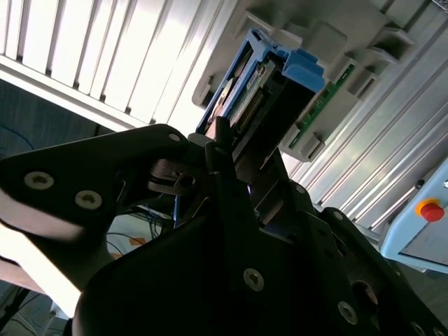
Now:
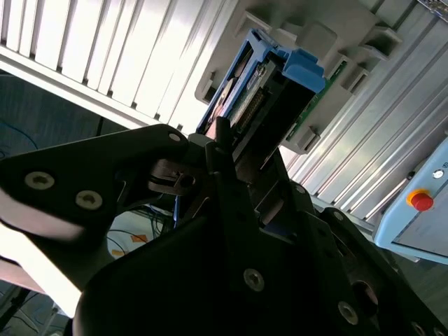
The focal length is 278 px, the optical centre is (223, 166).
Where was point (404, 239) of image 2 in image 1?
[412, 249]
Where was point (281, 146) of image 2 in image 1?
[282, 151]
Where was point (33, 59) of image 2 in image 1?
[20, 62]
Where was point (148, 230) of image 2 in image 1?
[146, 233]
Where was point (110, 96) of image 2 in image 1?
[102, 100]
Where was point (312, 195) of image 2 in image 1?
[315, 202]
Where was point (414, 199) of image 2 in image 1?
[424, 210]
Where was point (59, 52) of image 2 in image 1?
[48, 55]
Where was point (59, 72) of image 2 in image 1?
[49, 75]
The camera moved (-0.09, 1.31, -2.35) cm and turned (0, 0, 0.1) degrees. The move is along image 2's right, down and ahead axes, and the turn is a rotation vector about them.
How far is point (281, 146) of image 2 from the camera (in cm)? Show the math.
In image 1: (282, 151)
Lens distortion: small
With the camera's turn undone = (282, 151) rotated by (0, 0, -0.1) degrees = (282, 151)
Parallax in y = 151 - 146 = 5 px, too small to triangulate
Depth by eye ≈ 46.6 cm
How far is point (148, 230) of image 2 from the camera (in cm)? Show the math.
In image 1: (146, 233)
Lens distortion: small
With the camera's turn undone = (146, 233) rotated by (0, 0, -0.1) degrees = (146, 233)
Parallax in y = 233 - 230 = 3 px, too small to triangulate
Depth by eye ≈ 149.7 cm
